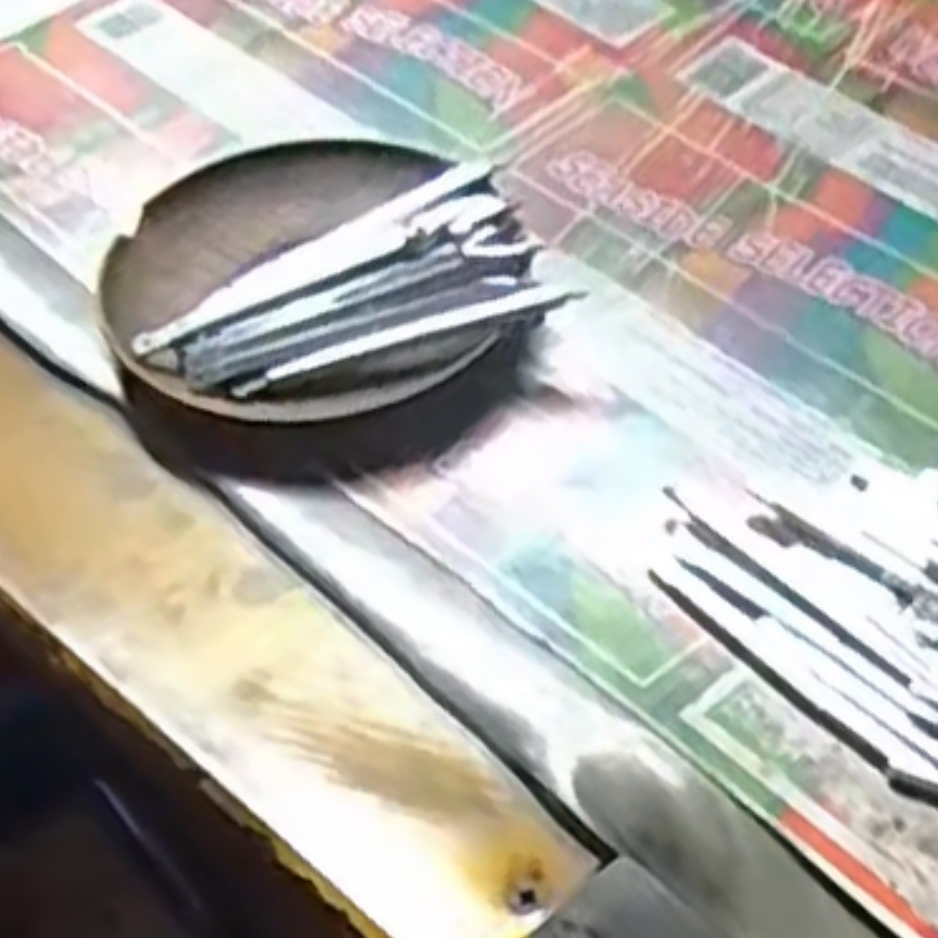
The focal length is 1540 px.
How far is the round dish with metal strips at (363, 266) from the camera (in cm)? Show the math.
Edge pixels: (96, 296), (572, 296)
Actual size ~ 13.4 cm
Apparent size = 572 - 96 = 476 px
Depth = focal length * actual size / apparent size = 1540 * 13.4 / 476 = 43.4 cm
